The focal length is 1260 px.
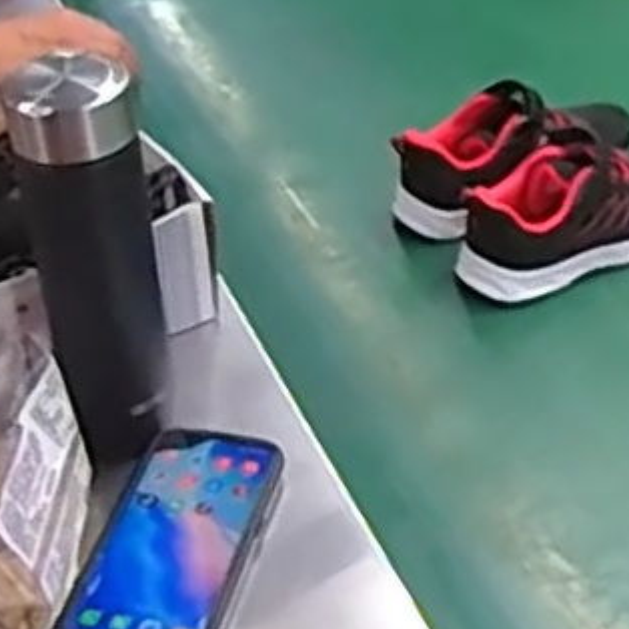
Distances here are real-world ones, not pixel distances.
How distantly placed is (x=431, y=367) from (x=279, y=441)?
140 mm

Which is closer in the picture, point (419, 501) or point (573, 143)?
point (419, 501)

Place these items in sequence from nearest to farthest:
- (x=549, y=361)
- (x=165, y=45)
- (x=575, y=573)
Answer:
1. (x=575, y=573)
2. (x=549, y=361)
3. (x=165, y=45)

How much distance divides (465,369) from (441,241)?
0.419 feet

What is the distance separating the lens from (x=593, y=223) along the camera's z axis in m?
0.85

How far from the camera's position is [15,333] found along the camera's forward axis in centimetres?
70.4

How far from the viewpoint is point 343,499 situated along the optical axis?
2.296 ft

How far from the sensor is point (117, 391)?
703 millimetres

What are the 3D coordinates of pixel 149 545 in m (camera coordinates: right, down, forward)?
(-0.086, 0.121, 0.653)

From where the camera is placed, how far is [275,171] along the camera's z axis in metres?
1.01

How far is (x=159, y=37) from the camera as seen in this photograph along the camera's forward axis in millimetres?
1184

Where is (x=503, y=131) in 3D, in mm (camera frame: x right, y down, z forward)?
(136, -131, 903)

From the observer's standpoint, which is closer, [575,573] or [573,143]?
[575,573]

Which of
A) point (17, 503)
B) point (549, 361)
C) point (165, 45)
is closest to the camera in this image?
point (17, 503)

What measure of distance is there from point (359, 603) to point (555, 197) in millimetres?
347

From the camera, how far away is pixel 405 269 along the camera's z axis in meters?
0.90

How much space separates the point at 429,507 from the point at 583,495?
0.295 feet

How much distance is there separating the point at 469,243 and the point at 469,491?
0.666 feet

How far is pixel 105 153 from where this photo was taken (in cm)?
61.1

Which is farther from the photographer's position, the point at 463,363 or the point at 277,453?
the point at 463,363

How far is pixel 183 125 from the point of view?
43.30 inches

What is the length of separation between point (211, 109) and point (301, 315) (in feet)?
1.04

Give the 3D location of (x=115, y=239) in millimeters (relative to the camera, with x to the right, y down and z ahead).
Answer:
(-106, -40, 672)
